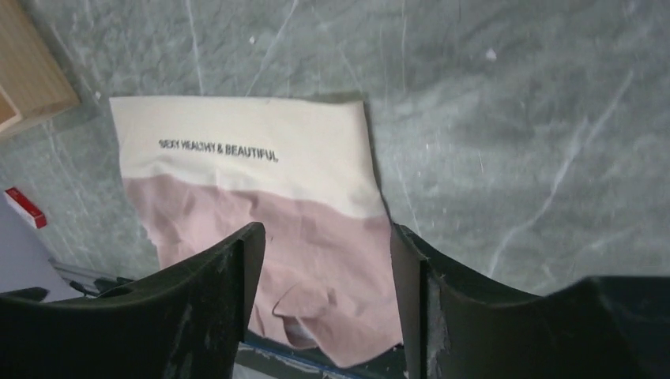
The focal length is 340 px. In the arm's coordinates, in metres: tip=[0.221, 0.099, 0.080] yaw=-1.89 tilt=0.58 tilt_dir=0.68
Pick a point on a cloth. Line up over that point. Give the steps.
Cloth: at (233, 162)
Spot straight below the gripper: (390, 163)
Offset right in the picture ≈ -0.128 m
Offset up in the picture ≈ -0.031 m
Picture right, in the arm's axes = (cos(yaw), sin(yaw)) = (cos(-1.89), sin(-1.89)) = (-0.314, -0.949)
Picture up, in the arm's axes = (-sin(yaw), cos(yaw)) = (0.949, -0.314)
Move = offset right * picture right + offset up * picture up = -0.128 * (-0.314, -0.949) + (-0.031) * (0.949, -0.314) = (0.011, 0.131) m
Goal = tip + move = (0.221, 0.099) + (0.011, 0.131) = (0.232, 0.230) m
Length of the move = sqrt(0.011^2 + 0.131^2) = 0.131 m
Lined up before moving (within 0.02 m)? 0.131 >= 0.02, so no
